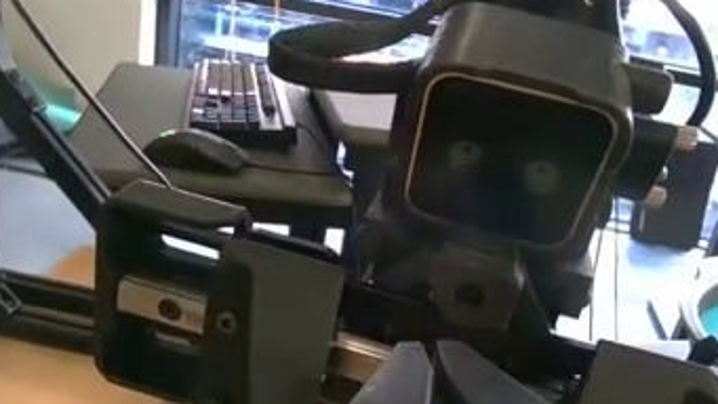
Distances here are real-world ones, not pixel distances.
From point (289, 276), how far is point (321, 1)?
3464 mm

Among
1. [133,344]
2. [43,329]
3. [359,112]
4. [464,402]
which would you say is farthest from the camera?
[359,112]

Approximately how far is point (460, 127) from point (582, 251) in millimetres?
45

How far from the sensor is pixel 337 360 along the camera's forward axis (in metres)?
0.163

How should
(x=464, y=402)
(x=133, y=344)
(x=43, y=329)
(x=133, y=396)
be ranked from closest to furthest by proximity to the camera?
(x=464, y=402) < (x=133, y=344) < (x=133, y=396) < (x=43, y=329)

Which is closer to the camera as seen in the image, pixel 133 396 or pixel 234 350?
pixel 234 350

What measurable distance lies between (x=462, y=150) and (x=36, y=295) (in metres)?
0.532

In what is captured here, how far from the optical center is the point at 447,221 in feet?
0.572

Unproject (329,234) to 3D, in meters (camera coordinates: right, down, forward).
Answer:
(-0.035, 0.041, 0.836)

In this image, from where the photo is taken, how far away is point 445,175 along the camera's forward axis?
17.4cm

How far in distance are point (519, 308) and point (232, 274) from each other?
0.226 feet

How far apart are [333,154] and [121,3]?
2746 millimetres

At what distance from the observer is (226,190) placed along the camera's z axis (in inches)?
31.27

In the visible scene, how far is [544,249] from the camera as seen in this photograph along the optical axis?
6.70 inches

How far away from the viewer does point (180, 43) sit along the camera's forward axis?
3.610 metres

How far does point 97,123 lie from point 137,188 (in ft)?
2.530

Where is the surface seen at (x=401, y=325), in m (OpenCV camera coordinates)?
(0.011, 0.031, 0.167)

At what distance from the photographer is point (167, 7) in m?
3.515

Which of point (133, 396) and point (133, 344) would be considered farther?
point (133, 396)

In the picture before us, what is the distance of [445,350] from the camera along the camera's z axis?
0.323 ft

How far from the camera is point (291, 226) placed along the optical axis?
2.727 feet

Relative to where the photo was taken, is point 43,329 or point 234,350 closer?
point 234,350

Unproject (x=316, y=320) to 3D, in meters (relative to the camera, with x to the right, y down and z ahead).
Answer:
(-0.010, 0.028, 0.156)
